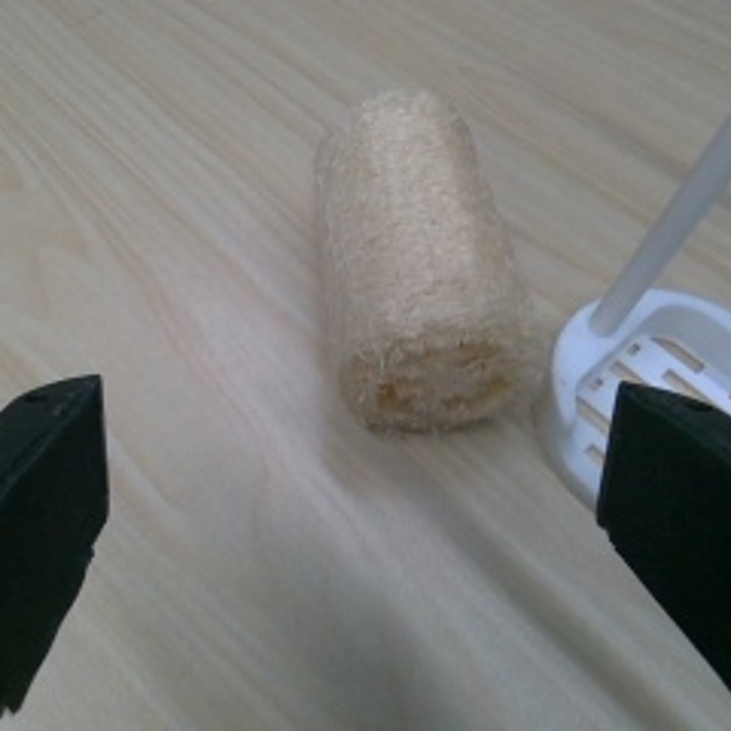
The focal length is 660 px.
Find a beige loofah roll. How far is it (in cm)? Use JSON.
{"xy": [424, 296], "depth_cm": 13.8}
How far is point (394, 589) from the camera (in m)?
0.15
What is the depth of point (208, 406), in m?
0.18
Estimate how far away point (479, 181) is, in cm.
16.3
